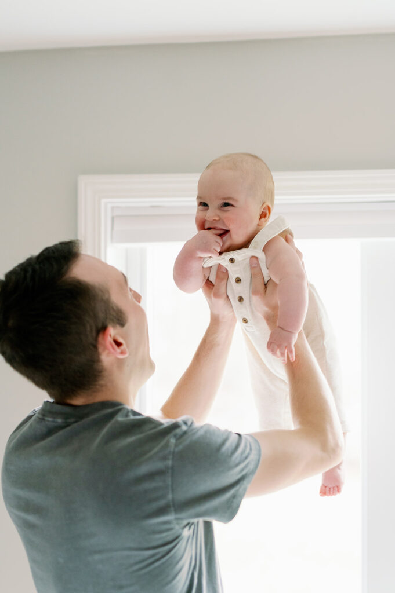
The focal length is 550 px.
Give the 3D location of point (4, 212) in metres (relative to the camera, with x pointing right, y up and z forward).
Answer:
(-0.71, 0.31, 2.03)

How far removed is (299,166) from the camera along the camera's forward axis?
1900 mm

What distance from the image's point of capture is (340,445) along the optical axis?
101cm

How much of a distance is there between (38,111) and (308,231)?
1.09 meters

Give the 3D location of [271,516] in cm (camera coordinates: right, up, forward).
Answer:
(28, -83, 205)

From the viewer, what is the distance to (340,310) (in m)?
2.07

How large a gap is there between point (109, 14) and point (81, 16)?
0.33 feet

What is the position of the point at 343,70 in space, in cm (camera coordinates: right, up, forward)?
(51, 79, 191)

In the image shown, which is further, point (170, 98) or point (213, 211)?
point (170, 98)

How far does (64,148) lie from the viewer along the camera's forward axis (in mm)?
2004

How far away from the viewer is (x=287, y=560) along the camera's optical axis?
2.04 metres

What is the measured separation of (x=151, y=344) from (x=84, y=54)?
112cm

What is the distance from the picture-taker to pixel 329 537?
2.03 metres

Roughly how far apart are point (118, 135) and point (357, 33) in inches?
35.8

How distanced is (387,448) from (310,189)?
97 cm

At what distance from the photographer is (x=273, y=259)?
1.16 metres

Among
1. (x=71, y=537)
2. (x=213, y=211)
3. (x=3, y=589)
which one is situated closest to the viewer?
(x=71, y=537)

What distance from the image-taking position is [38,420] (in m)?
0.96

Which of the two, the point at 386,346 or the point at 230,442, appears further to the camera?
the point at 386,346

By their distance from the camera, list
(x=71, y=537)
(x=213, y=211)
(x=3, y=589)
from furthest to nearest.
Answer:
1. (x=3, y=589)
2. (x=213, y=211)
3. (x=71, y=537)

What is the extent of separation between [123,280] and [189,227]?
950 millimetres

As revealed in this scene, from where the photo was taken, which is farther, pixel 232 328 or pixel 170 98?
pixel 170 98

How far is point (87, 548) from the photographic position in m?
0.87
